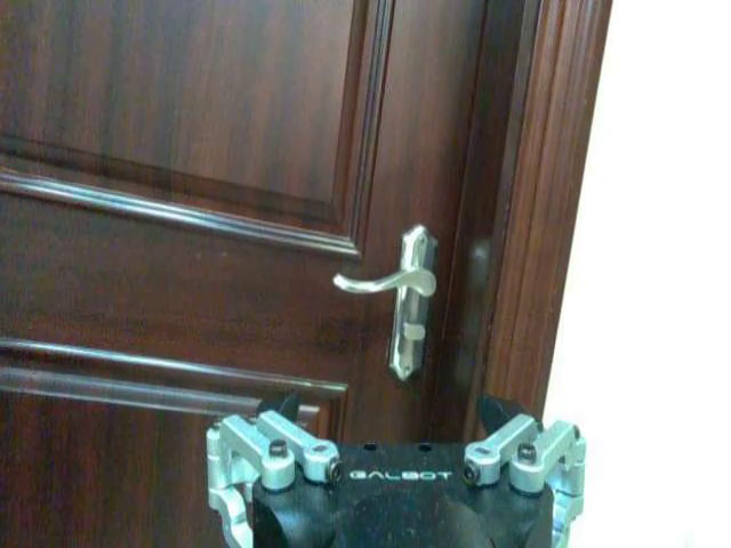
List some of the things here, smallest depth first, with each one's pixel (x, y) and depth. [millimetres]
brown wooden door frame: [533, 106], 355 mm
brown wooden door: [185, 185], 413 mm
silver metal door handle: [415, 283], 414 mm

